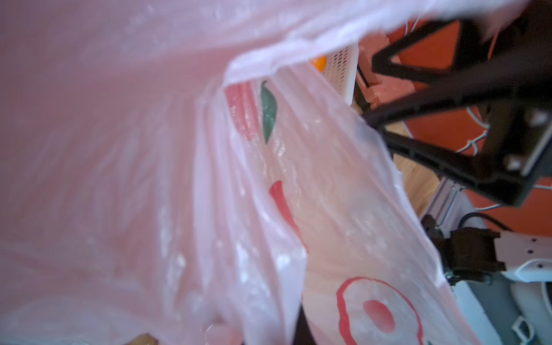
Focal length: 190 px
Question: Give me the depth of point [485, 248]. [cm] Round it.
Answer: About 36cm

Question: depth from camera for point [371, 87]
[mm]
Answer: About 464mm

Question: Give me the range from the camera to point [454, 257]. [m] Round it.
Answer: About 0.39m

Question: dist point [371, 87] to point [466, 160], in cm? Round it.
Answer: About 40cm

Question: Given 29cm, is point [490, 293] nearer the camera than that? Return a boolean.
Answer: False

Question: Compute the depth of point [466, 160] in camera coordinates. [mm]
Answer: About 119mm

